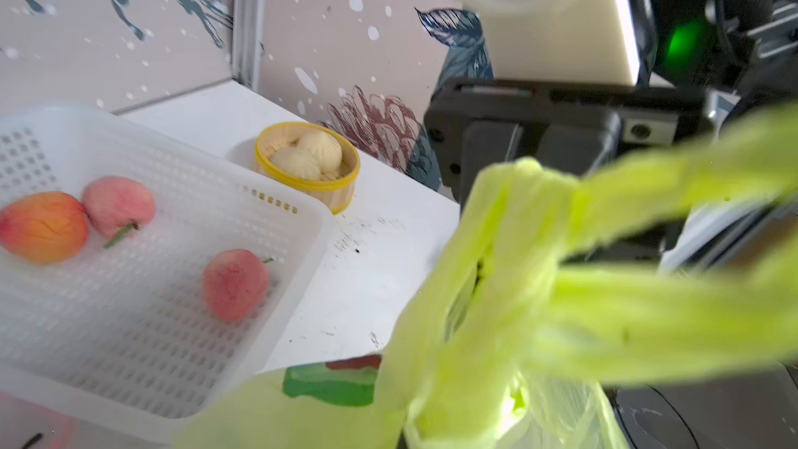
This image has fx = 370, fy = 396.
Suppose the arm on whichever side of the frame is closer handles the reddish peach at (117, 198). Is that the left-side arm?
yes

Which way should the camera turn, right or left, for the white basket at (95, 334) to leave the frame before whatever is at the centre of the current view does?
right

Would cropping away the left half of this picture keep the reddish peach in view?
no

